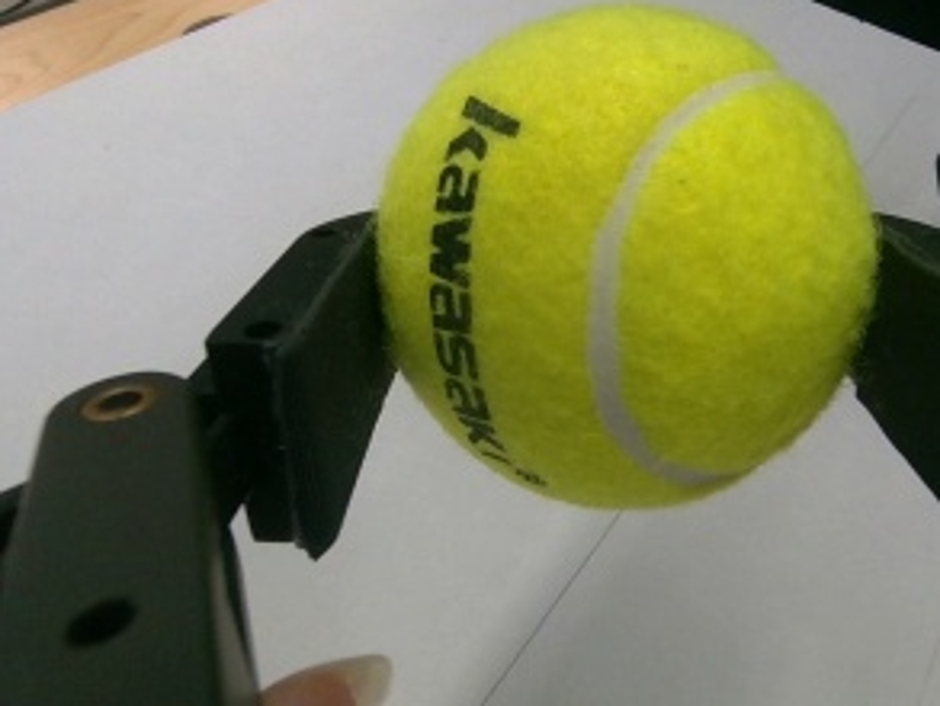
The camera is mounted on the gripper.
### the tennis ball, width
Roughly 0.055 metres.

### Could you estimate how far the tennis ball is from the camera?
Roughly 0.064 metres.

